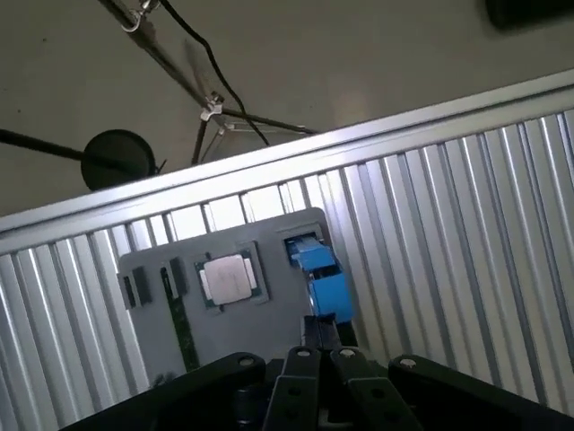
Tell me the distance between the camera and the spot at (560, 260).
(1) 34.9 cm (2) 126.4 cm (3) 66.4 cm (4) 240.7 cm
(1) 34.9 cm
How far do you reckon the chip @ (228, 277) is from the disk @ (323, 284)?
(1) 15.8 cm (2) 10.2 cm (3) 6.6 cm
(1) 15.8 cm
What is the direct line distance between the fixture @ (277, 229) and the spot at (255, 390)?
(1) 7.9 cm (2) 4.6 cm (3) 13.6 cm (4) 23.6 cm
(4) 23.6 cm
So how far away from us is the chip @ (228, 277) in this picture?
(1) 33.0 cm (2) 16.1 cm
(1) 33.0 cm
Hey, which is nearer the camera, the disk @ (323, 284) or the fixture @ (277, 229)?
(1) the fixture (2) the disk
(2) the disk
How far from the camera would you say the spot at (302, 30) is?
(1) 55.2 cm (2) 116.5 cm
(2) 116.5 cm
